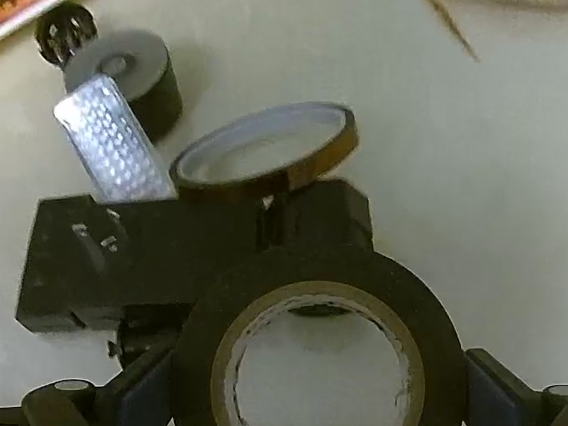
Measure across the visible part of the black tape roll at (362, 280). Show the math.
True span ≈ 5.9 cm
Opposite edges: (171, 388), (465, 388)
Span in pixels = 465 - 171 = 294 px
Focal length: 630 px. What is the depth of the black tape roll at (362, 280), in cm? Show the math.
Depth = focal length · true span / span in pixels = 630 · 5.9 / 294 = 12.6 cm
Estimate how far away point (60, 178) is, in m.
0.323
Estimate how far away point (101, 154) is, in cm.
28.5
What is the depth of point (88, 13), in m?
0.364
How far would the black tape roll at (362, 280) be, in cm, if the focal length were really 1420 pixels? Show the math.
Depth = focal length · true span / span in pixels = 1420 · 5.9 / 294 = 28.5 cm
